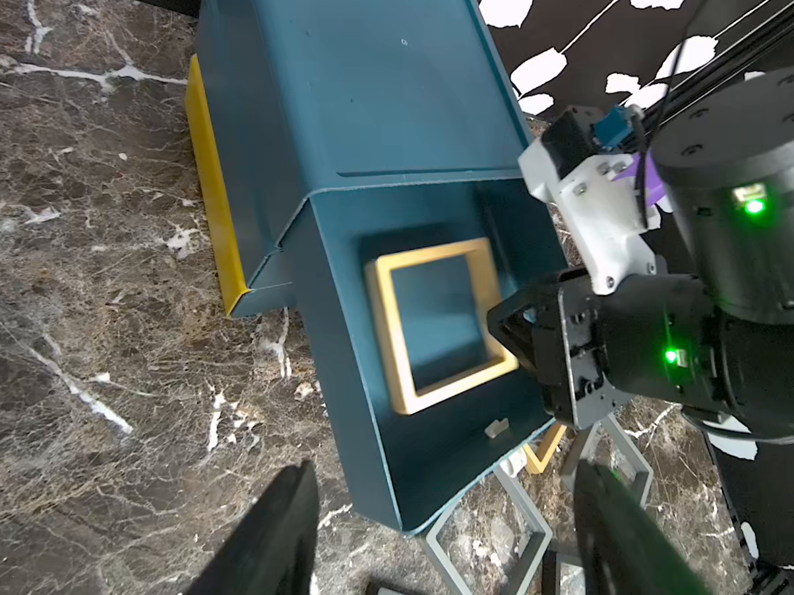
[INFO] fingertip plane to the yellow strip @ column 196, row 95: 32.0 centimetres
[INFO] gripper-frame vertical shift to the yellow strip @ column 196, row 95: 1.6 centimetres up
[INFO] the yellow strip @ column 196, row 95 left/right of gripper: Left
